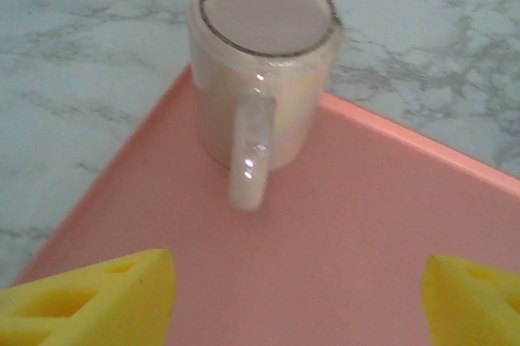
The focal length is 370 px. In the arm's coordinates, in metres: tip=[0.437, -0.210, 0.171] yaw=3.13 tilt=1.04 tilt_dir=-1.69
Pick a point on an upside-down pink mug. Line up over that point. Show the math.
Upside-down pink mug: pixel (265, 58)
Spot straight below the gripper: (255, 323)
Gap right in the picture ≈ -0.011 m (as if seen from straight overhead; perspective puts the point's pixel right of the landing spot)
Gap up in the picture ≈ 0.107 m
Picture right, in the arm's axes = (cos(yaw), sin(yaw)) = (cos(3.13), sin(3.13)) = (-1.000, 0.012)
Picture up, in the arm's axes = (-sin(yaw), cos(yaw)) = (-0.012, -1.000)
Move = gap right * picture right + gap up * picture up = -0.011 * (-1.000, 0.012) + 0.107 * (-0.012, -1.000) = (0.010, -0.107) m
Target = tip + move = (0.437, -0.210) + (0.010, -0.107) = (0.447, -0.317) m
Distance to move = sqrt(0.010^2 + (-0.107)^2) = 0.107 m
Lined up before the move (within 0.02 m)? 0.107 >= 0.02, so no
